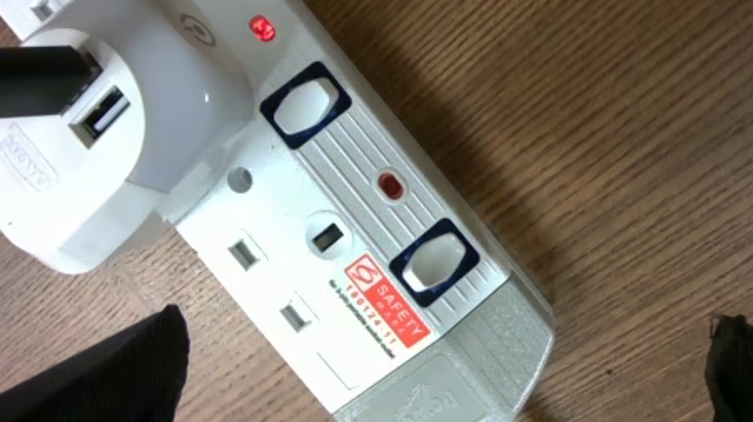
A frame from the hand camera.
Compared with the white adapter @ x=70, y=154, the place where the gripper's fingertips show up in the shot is lower.
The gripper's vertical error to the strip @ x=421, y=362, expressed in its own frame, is 4 centimetres down.
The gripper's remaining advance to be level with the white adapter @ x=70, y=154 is 3 centimetres.
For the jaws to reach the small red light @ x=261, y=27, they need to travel 5 centimetres to the left, 4 centimetres up and 7 centimetres forward.
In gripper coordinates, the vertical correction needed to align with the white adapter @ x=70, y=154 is 2 centimetres up.
